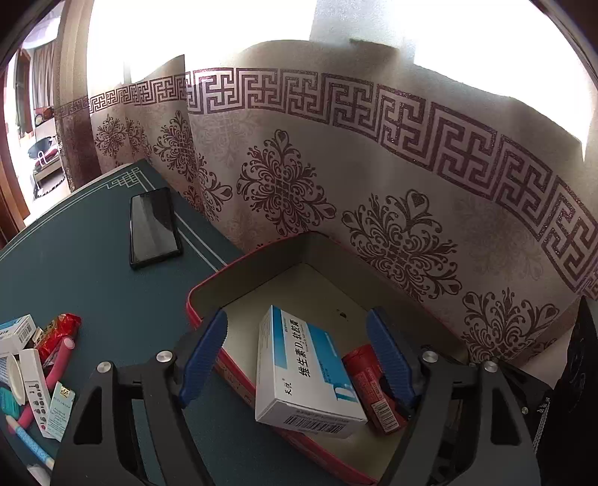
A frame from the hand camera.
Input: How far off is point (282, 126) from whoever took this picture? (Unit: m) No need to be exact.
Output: 0.22 meters
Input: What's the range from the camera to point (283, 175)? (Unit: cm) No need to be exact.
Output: 26 centimeters
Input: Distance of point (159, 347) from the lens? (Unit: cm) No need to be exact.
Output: 19 centimeters
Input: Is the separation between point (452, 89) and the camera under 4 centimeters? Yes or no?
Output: no
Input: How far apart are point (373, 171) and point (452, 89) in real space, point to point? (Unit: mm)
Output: 100 millimeters
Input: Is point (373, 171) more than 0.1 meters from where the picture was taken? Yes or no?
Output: yes
